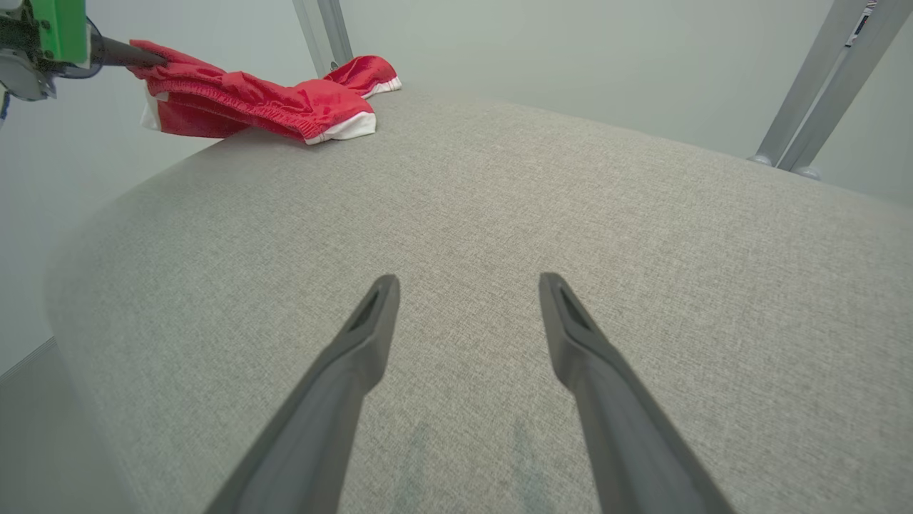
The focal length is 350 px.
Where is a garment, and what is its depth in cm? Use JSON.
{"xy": [271, 100], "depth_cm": 39.0}
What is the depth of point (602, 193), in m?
0.28
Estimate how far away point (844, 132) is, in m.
0.46
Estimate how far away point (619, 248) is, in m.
0.23
